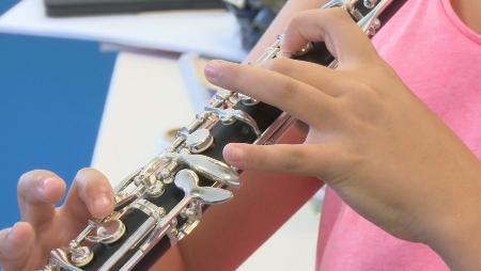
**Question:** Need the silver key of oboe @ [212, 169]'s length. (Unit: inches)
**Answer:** About 1.3 in.

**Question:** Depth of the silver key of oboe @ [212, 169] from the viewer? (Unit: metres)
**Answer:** About 0.424 m.

